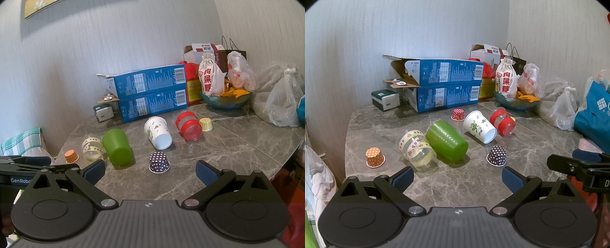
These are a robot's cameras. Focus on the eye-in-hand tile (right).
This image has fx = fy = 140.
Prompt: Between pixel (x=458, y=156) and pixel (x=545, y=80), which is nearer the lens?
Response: Pixel (x=458, y=156).

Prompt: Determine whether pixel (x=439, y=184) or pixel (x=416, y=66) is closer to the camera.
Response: Pixel (x=439, y=184).

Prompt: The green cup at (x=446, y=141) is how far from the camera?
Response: 30.6 centimeters.

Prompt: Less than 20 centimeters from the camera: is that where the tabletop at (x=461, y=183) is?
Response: No.

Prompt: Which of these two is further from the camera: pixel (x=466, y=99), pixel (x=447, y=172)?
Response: Pixel (x=466, y=99).

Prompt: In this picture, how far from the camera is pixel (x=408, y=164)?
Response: 30.9 centimeters.

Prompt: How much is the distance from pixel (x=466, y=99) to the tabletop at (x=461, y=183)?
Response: 45.5 centimeters.

